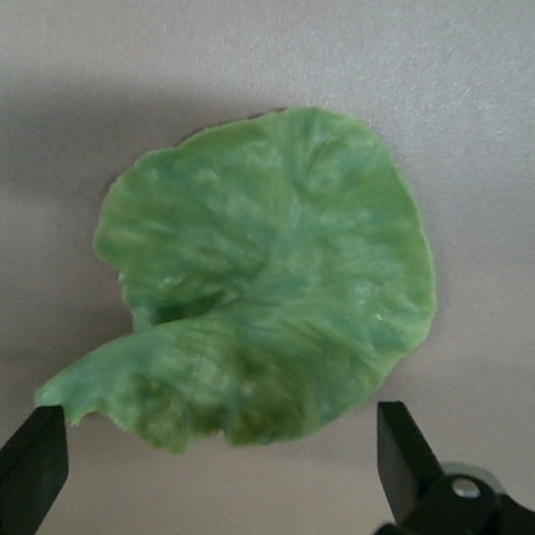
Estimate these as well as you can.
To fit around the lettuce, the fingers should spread 11.4 centimetres.
